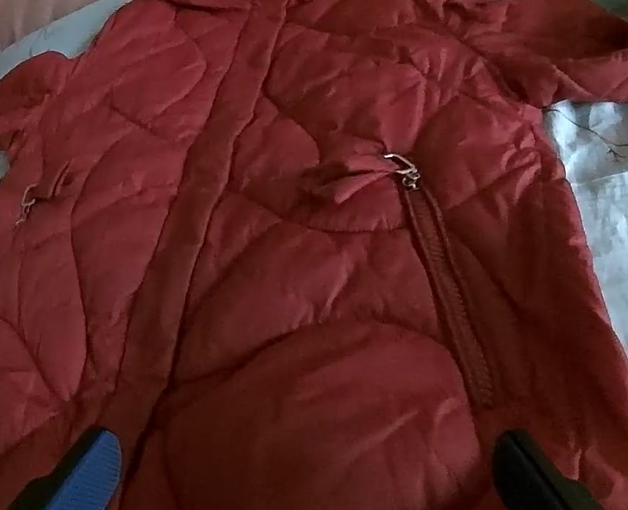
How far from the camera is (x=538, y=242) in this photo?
0.195m

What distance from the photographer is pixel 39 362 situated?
0.239 meters

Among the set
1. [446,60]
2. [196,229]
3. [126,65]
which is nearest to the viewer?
[196,229]

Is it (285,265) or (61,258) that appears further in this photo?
(61,258)

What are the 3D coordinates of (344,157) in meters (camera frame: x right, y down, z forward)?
(0.018, -0.060, 0.266)

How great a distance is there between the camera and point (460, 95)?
289mm

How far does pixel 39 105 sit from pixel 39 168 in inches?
3.97

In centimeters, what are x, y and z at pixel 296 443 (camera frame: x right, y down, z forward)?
(-0.6, 6.6, 14.7)

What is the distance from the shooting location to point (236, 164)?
0.298 meters

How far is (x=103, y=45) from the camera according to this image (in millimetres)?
420

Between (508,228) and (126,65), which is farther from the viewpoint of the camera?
(126,65)

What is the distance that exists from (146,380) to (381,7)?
363 millimetres

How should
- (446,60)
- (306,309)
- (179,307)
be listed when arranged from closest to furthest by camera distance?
1. (306,309)
2. (179,307)
3. (446,60)

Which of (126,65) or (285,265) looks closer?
(285,265)

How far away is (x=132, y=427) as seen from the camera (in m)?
0.199

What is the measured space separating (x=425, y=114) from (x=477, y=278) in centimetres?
13.5

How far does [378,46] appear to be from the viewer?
13.23 inches

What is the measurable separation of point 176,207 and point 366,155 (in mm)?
131

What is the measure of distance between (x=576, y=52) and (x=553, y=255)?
0.699 ft

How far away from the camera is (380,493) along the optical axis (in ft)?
0.421

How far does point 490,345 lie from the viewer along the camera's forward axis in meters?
0.177

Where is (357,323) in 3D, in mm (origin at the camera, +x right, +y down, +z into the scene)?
(20, 30, 197)

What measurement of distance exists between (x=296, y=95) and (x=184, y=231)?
0.143 m
